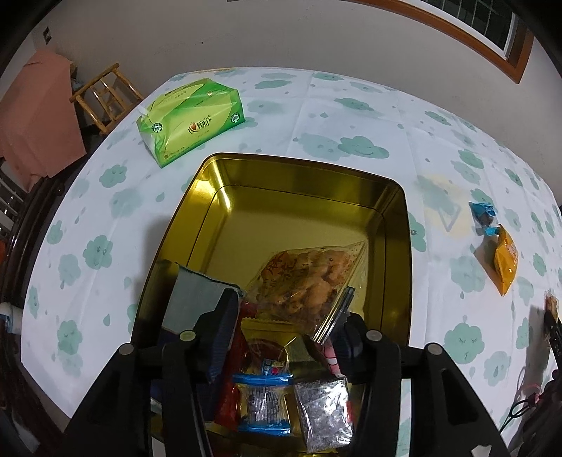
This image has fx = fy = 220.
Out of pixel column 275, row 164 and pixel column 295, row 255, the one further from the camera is pixel column 275, row 164.
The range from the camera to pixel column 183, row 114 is 0.218m.
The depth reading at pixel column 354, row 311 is 0.165m.
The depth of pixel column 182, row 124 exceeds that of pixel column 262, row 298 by 0.075m.
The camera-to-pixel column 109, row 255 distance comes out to 0.192m.
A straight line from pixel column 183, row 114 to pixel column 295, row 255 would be 0.221m long.
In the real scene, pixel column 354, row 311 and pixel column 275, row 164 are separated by 0.141m, point to point.
